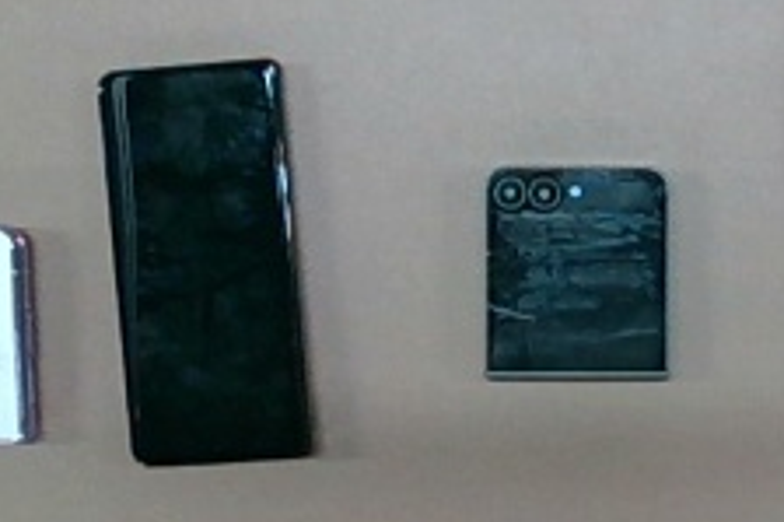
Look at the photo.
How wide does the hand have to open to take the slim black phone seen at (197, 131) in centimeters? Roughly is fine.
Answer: 7 centimetres
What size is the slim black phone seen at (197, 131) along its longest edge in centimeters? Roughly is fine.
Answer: 15 centimetres
